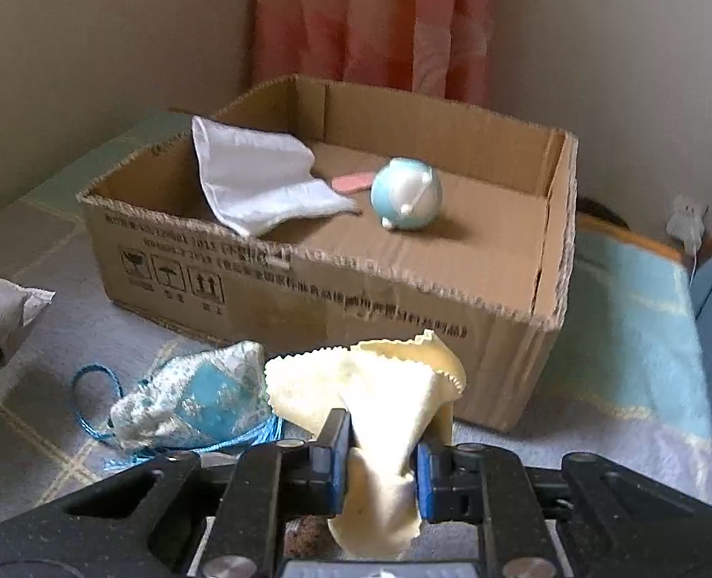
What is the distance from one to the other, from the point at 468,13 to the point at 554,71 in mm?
334

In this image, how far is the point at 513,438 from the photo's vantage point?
0.240 metres

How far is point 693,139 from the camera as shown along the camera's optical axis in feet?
2.950

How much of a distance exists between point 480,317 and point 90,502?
0.162 metres

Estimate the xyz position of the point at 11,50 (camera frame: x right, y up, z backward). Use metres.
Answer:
(-0.313, 0.217, -0.342)

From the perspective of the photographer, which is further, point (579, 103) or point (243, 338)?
point (579, 103)

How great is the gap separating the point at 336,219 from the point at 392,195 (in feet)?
0.149

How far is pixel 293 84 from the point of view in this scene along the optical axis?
428mm

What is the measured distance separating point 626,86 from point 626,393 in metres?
0.905

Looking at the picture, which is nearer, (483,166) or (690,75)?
(483,166)

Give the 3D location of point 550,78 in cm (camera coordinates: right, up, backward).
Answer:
(40.7, 45.4, -95.9)

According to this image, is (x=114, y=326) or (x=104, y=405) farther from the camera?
(x=114, y=326)

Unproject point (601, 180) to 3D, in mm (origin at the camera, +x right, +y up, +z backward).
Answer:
(561, 255, -1050)

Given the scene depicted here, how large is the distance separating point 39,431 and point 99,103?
1.284 feet

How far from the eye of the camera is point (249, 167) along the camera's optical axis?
1.132ft

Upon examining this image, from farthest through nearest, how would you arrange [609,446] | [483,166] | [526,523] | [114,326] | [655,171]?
[655,171], [483,166], [114,326], [609,446], [526,523]

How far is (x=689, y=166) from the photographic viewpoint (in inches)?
36.93

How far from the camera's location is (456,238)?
1.129 ft

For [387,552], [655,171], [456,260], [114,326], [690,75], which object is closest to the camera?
[387,552]

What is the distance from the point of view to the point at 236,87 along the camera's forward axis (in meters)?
0.734

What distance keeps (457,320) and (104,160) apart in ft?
1.304

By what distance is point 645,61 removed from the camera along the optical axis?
0.853 meters

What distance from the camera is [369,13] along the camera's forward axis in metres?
0.640
